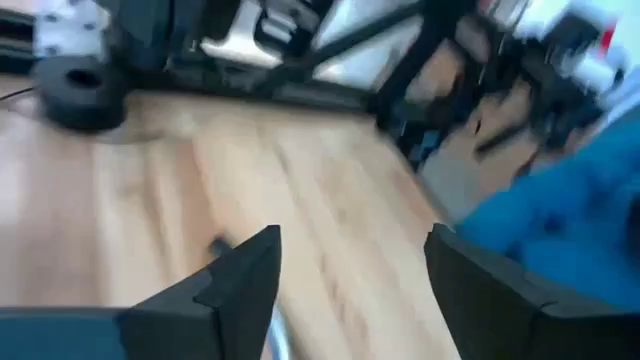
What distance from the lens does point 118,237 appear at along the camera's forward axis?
0.821 ft

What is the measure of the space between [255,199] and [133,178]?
11.2 cm

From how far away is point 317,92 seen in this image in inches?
19.40

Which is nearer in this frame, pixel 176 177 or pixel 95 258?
pixel 95 258

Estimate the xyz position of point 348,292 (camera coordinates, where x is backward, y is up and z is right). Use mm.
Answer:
(-317, -108, 25)

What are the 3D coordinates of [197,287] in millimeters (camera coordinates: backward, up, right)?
(-64, -21, -25)

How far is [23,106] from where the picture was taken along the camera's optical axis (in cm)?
28.0

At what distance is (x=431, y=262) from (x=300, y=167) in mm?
305

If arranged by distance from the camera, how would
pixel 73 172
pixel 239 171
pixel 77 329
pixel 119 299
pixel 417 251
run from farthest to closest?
1. pixel 417 251
2. pixel 239 171
3. pixel 73 172
4. pixel 119 299
5. pixel 77 329

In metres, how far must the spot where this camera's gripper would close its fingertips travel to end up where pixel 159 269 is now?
0.202

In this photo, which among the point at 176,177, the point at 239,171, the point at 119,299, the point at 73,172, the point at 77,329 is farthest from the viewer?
the point at 239,171

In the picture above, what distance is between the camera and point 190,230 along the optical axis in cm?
28.1

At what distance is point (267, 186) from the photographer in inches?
13.88

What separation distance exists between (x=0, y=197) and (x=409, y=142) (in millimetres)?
512

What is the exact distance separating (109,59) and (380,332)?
1.261ft

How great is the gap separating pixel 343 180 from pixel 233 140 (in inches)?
5.68

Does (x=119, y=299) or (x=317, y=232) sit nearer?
(x=119, y=299)

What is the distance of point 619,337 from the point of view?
0.138ft

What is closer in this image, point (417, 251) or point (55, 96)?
point (55, 96)

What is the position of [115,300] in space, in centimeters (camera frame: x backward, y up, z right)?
(-22.4, -8.2, -14.5)

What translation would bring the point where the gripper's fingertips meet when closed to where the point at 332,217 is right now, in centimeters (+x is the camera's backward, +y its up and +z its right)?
(-25.9, -2.1, 0.1)

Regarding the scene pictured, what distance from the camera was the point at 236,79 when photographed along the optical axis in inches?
16.20

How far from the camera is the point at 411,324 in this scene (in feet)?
1.076

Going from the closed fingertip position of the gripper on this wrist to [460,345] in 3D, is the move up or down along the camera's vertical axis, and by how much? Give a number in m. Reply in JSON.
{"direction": "down", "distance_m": 0.023}

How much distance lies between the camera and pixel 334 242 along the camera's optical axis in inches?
13.70

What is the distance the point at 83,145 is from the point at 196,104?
0.130 metres

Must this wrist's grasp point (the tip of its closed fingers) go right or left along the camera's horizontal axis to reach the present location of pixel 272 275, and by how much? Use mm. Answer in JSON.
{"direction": "left", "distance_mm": 24}
